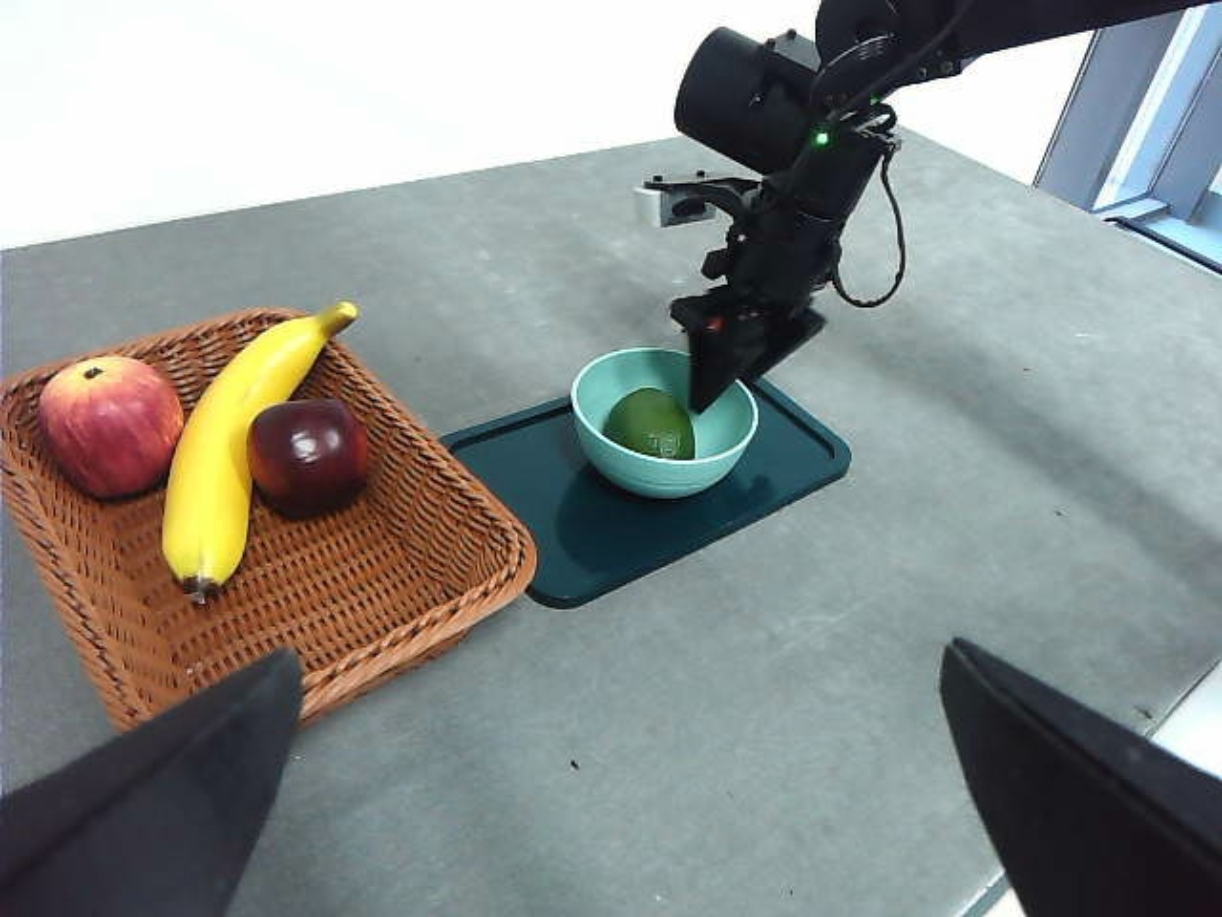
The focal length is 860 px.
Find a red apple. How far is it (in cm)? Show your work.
Location: (107, 423)
Edge pixels: (90, 360), (139, 493)
Span in the image = √((139 - 90)² + (493 - 360)²) = 142 px
Actual span ≈ 7.7 cm
Distance from the camera = focal length · actual span / span in the image = 860 · 7.7 / 142 = 46.6 cm
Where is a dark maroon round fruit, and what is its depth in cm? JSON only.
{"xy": [308, 457], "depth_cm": 47.4}
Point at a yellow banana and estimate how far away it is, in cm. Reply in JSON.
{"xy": [235, 453], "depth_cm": 48.8}
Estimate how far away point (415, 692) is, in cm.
44.3
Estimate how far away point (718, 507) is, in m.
0.571
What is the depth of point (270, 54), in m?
0.743
